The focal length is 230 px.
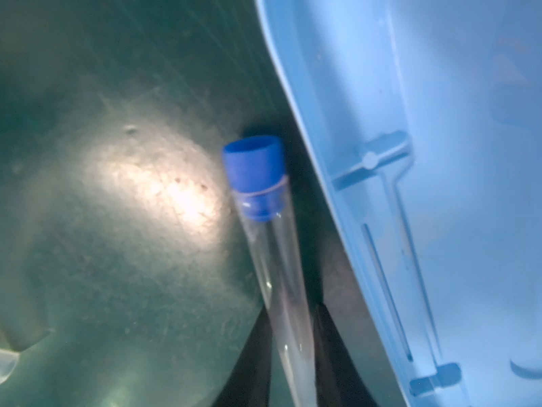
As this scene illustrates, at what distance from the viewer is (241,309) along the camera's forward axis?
0.314 ft

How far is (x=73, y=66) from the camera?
60 millimetres

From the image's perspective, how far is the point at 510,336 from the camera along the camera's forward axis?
9.2 cm

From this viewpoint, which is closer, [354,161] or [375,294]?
[354,161]

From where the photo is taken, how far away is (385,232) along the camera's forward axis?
0.07m

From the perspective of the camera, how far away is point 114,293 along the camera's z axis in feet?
0.31

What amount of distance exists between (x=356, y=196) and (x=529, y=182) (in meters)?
0.05

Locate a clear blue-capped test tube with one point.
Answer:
(271, 253)

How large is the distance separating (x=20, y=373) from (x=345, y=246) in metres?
0.15

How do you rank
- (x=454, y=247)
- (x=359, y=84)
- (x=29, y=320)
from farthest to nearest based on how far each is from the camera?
(x=29, y=320), (x=454, y=247), (x=359, y=84)

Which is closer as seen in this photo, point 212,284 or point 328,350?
point 328,350

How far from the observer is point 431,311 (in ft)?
0.28

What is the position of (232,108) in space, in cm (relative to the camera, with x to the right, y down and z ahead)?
(-1.0, -2.4, 6.2)

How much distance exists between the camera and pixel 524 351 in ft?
0.31

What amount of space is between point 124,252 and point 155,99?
0.170 ft

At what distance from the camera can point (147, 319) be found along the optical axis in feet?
0.33

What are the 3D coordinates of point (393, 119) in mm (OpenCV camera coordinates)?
(32, -21, 56)

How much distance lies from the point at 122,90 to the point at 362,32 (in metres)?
0.06
